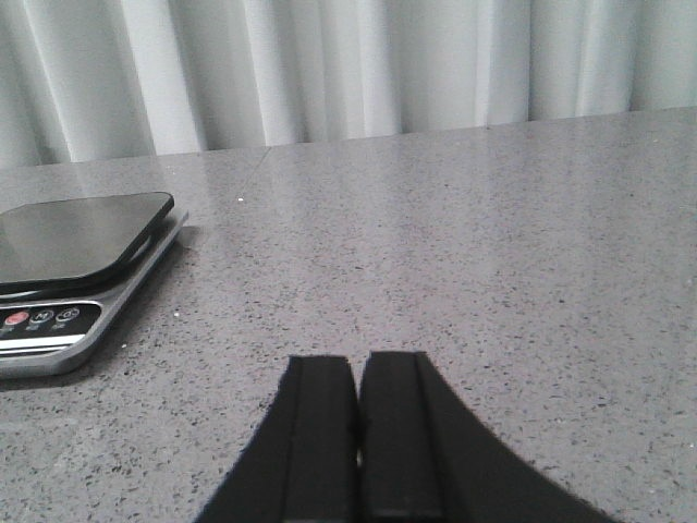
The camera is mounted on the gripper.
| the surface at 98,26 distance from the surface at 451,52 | 17.2in |
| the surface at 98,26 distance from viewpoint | 26.4in |
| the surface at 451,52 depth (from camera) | 26.2in |
